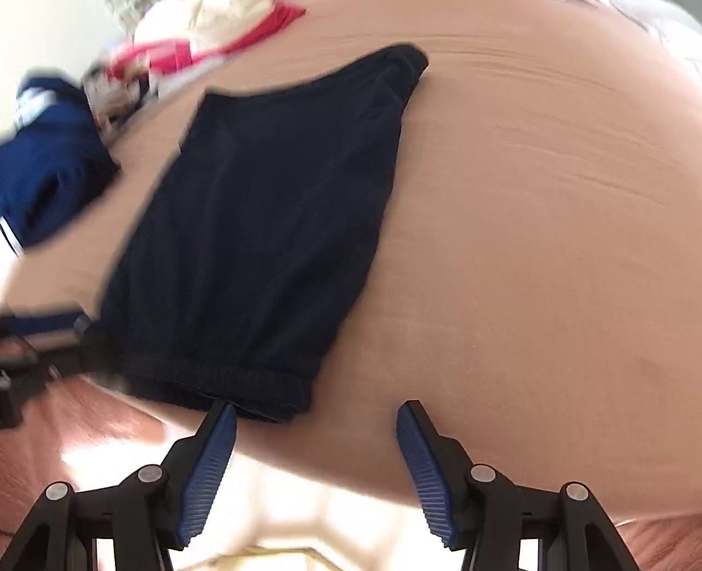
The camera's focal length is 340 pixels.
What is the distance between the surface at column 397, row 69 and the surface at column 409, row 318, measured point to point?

20.6 centimetres

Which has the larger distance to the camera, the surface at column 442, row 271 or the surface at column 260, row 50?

The surface at column 260, row 50

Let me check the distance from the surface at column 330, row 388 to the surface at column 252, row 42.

53.7 centimetres

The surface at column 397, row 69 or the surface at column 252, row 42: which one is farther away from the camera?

The surface at column 252, row 42

